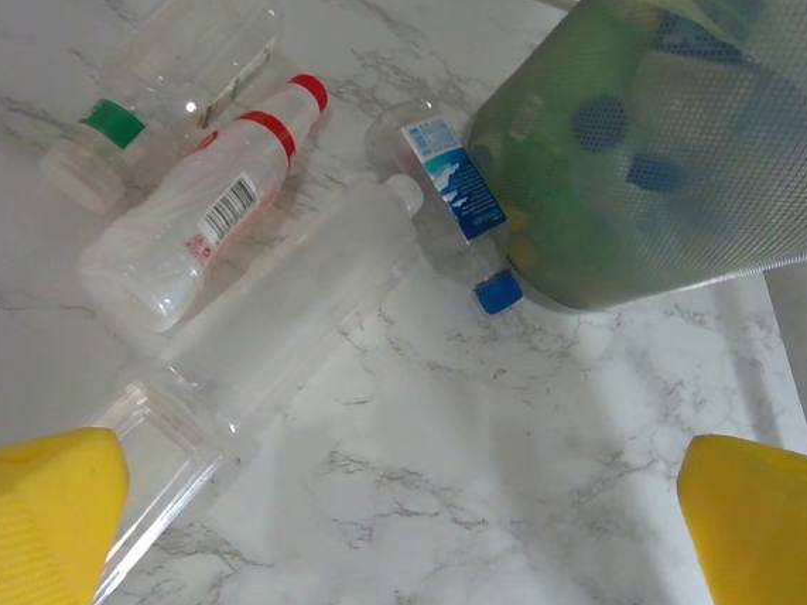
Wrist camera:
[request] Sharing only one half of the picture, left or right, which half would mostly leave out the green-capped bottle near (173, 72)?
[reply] right
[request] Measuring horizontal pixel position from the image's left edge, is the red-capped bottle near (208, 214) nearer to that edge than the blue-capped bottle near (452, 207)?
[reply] yes
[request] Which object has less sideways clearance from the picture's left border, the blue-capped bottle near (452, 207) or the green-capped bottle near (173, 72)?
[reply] the green-capped bottle
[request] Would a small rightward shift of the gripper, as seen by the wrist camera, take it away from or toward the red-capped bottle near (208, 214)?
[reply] away from
